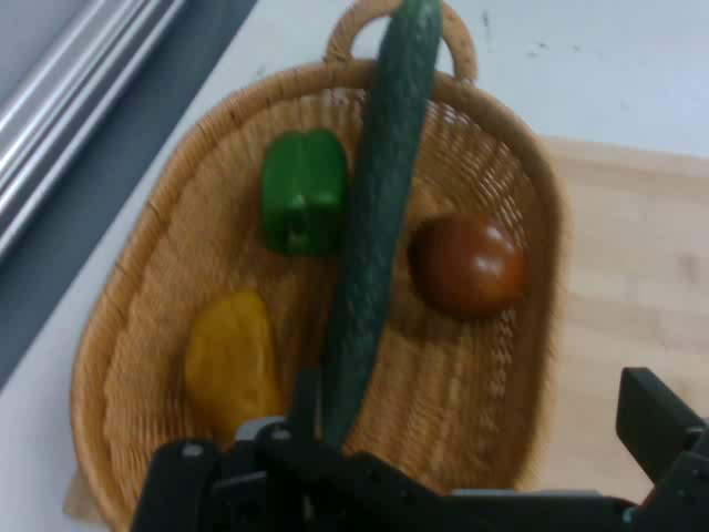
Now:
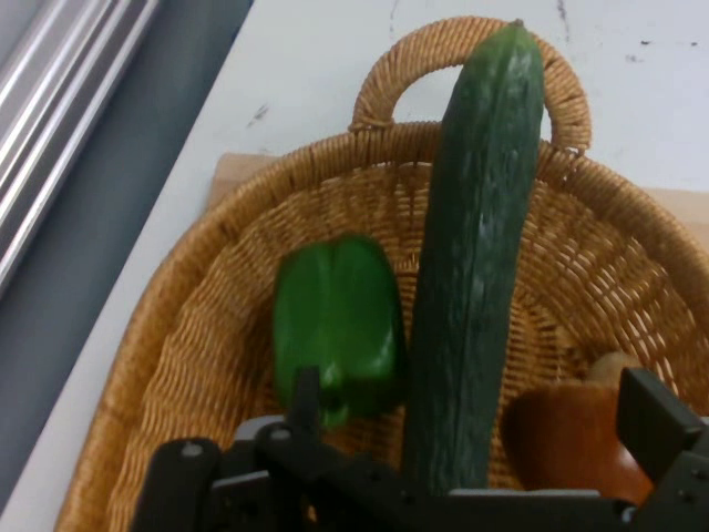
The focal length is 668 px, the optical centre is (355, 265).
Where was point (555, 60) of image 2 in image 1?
[454, 18]
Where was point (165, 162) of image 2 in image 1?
[183, 107]
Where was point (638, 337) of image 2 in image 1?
[505, 214]
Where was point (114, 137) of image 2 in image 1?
[145, 87]
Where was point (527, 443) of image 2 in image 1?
[421, 255]
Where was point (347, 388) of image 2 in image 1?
[308, 211]
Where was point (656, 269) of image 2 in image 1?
[515, 162]
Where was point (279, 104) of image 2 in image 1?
[274, 65]
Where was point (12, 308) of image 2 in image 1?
[59, 196]
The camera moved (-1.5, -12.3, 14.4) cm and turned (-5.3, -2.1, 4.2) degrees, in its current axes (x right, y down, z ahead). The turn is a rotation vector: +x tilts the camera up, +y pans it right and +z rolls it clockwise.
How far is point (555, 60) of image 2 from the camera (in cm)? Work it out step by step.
In image 1: (454, 18)
Lens distortion: small
Corrected for the turn = (454, 18) rotated by (5.3, 2.1, -4.2) degrees = (462, -65)
Parallax in y = -65 - 60 = -125 px
Pixels from centre = -65 - 265 = -330 px
Depth = (focal length * move down - pixels from centre * move ahead) / parallax = (668 * (-12.3) - (-330) * 14.4) / (-125) = (-8216.4 - (-4752)) / (-125) = -3464.4 / (-125) = 27.7 cm
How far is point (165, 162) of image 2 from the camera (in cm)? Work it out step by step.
In image 1: (183, 107)
Lens distortion: small
Corrected for the turn = (183, 107) rotated by (5.3, 2.1, -4.2) degrees = (191, 54)
Parallax in y = 54 - 162 = -108 px
Pixels from centre = 54 - 265 = -211 px
Depth = (focal length * move down - pixels from centre * move ahead) / parallax = (668 * (-12.3) - (-211) * 14.4) / (-108) = (-8216.4 - (-3038.4)) / (-108) = -5178 / (-108) = 47.9 cm
